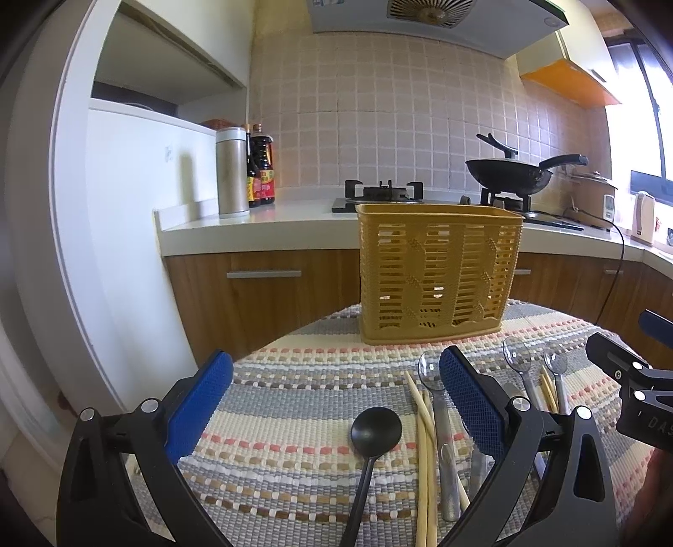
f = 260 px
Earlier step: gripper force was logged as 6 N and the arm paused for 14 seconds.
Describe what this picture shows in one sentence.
A gripper with blue pads reaches over a striped woven mat holding a yellow plastic basket, spoons and chopsticks, with a kitchen counter and stove behind.
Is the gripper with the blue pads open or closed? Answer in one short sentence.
The gripper is open.
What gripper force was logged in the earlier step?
6 N
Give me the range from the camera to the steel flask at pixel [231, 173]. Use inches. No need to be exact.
19
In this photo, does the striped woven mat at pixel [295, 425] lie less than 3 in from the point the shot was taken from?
no
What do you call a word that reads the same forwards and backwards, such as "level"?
A palindrome
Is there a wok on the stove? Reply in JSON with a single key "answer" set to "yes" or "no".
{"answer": "yes"}
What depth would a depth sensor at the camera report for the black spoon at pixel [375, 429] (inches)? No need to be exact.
7
